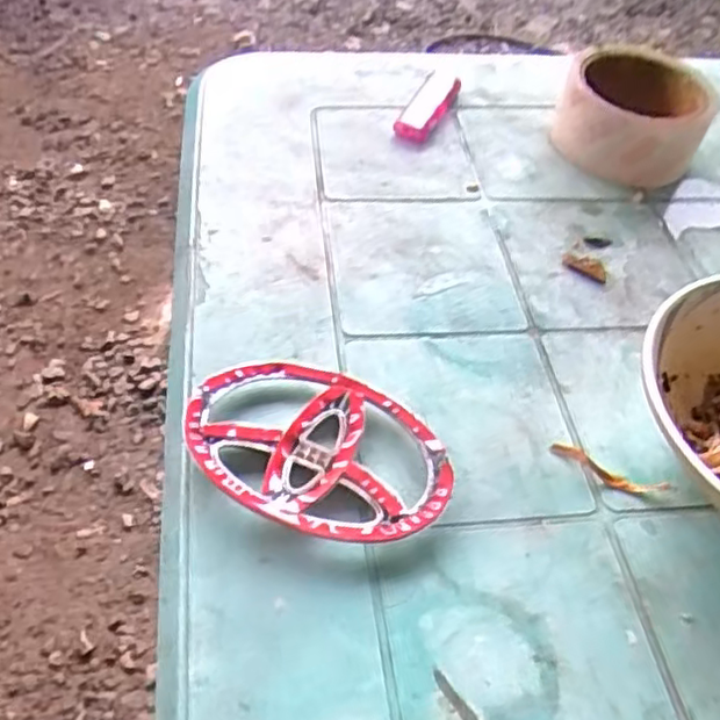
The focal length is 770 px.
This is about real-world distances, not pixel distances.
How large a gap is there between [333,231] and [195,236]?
7.7 cm

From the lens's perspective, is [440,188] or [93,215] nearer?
[440,188]

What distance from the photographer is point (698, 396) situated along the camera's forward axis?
367mm

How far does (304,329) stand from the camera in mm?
384

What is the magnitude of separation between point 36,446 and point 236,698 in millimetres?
961

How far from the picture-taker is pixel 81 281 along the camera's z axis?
134.8 centimetres

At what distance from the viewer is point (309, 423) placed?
13.28 inches

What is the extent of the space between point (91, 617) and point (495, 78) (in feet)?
2.64

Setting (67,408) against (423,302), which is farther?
(67,408)

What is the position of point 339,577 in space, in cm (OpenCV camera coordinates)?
(-0.8, 8.5, 30.0)

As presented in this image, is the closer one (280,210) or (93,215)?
(280,210)

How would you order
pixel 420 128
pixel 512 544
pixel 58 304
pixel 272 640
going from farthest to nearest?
pixel 58 304, pixel 420 128, pixel 512 544, pixel 272 640

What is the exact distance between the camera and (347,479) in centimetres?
32.0

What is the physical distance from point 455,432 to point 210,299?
0.465 ft

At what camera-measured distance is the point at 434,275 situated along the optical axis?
0.42 m

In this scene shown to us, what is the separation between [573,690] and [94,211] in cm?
142.8

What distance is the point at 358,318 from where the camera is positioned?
1.292 feet

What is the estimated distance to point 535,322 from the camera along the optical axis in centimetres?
40.7

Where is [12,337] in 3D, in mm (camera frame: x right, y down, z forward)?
(-570, -37, 1255)

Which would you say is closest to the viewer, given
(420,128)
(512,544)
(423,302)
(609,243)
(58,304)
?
(512,544)

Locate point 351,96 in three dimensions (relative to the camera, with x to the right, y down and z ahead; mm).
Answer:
(-6, -183, 531)

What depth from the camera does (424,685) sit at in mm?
277

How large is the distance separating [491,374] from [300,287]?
0.11m
